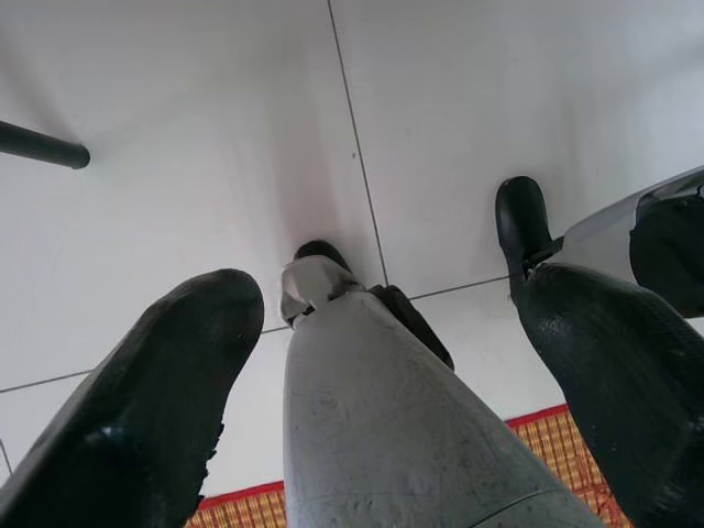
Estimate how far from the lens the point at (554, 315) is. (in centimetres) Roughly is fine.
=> 9cm.
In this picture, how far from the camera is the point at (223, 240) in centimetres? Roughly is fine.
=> 59cm.
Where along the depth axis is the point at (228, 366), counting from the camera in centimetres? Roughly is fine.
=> 9cm.
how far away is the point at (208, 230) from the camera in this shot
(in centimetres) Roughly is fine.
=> 58cm.
